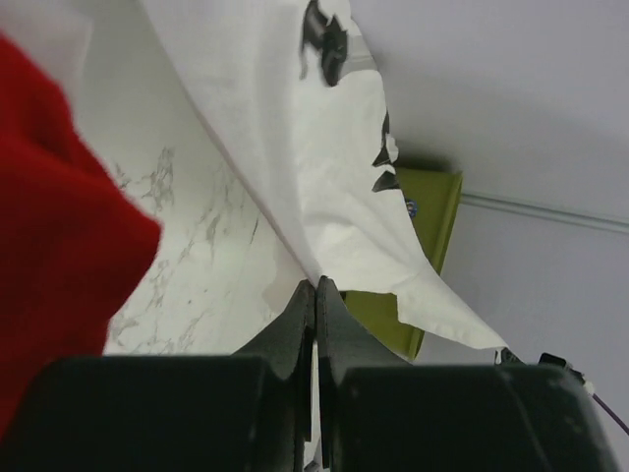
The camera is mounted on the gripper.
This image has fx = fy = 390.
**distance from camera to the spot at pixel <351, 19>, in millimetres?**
423 mm from the camera.

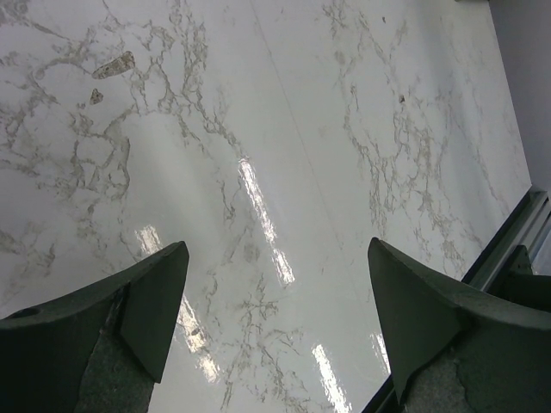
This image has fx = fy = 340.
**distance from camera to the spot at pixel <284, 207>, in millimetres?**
245 mm from the camera.

